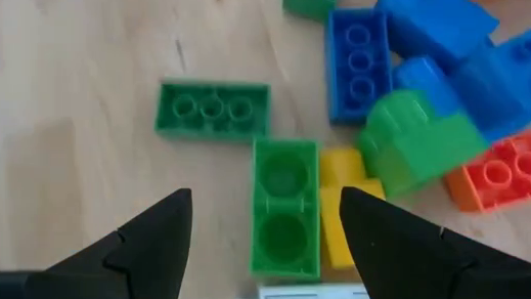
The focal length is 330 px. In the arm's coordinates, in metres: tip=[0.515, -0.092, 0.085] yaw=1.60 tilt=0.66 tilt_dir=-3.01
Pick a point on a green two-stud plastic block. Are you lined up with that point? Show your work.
Green two-stud plastic block: at (284, 206)
Where the gripper would land if lowered straight down: (262, 212)
Error right in the image ≈ 0.011 m
Error up in the image ≈ 0.003 m
Image right, in the arm's axes = (cos(yaw), sin(yaw)) = (cos(1.60), sin(1.60)) = (-0.029, 1.000)
Image up, in the arm's axes = (-sin(yaw), cos(yaw)) = (-1.000, -0.029)
Move = error right × image right + error up × image up = 0.011 × (-0.029, 1.000) + 0.003 × (-1.000, -0.029) = (-0.003, 0.011) m
New position = tip + move = (0.515, -0.092) + (-0.003, 0.011) = (0.512, -0.081) m
Length of the move = √((-0.003)² + 0.011²) = 0.011 m
Lined up (within 0.02 m)? 0.011 < 0.02, so yes
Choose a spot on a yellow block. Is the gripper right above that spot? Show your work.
Yellow block: at (343, 171)
Where the gripper would land if lowered straight down: (262, 212)
Error right in the image ≈ 0.041 m
Error up in the image ≈ 0.020 m
Image right, in the arm's axes = (cos(yaw), sin(yaw)) = (cos(1.60), sin(1.60)) = (-0.029, 1.000)
Image up, in the arm's axes = (-sin(yaw), cos(yaw)) = (-1.000, -0.029)
Move = error right × image right + error up × image up = 0.041 × (-0.029, 1.000) + 0.020 × (-1.000, -0.029) = (-0.021, 0.040) m
New position = tip + move = (0.515, -0.092) + (-0.021, 0.040) = (0.494, -0.052) m
Length of the move = √((-0.021)² + 0.040²) = 0.045 m
Lined up (within 0.02 m)? 0.045 ≥ 0.02, so no
